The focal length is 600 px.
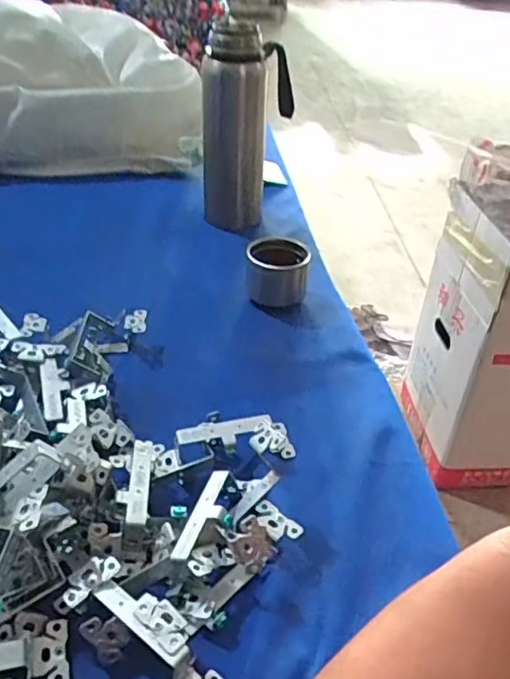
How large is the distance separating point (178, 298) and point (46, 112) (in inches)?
15.14

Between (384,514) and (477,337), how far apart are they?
68.4 cm

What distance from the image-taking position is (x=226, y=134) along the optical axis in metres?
0.69

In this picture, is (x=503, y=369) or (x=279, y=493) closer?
(x=279, y=493)

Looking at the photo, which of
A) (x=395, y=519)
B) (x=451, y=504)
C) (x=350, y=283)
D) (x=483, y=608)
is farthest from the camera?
(x=350, y=283)

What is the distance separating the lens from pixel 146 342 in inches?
21.19

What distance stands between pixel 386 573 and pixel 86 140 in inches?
27.73

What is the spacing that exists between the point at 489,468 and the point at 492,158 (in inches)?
23.20

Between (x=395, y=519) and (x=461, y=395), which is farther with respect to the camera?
(x=461, y=395)

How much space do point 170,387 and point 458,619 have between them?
29.8 centimetres

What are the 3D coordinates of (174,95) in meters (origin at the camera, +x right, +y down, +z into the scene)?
(-0.117, -0.351, 0.871)

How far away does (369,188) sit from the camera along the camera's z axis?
9.105 feet

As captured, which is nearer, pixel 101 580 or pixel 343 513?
pixel 101 580

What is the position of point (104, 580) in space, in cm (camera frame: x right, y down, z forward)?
(-8.3, 13.4, 32.8)

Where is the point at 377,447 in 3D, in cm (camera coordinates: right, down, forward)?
(9.4, 8.4, 45.7)

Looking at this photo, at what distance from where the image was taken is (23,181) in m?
0.80

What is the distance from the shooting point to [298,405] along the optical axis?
488mm

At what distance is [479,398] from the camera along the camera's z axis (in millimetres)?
1063

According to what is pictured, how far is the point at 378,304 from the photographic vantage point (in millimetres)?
1881

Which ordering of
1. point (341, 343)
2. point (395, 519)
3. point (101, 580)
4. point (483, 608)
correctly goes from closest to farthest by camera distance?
point (483, 608), point (101, 580), point (395, 519), point (341, 343)

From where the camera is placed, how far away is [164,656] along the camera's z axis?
301 mm

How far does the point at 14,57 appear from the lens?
2.645 ft

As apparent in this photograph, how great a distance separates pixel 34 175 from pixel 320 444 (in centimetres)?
59.3
